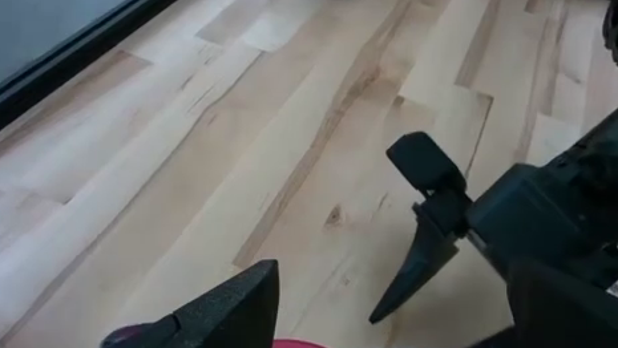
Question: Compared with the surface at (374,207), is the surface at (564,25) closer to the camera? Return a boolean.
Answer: false

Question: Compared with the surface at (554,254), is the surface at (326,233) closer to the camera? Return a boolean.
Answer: false

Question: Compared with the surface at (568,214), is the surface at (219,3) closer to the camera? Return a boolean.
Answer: false

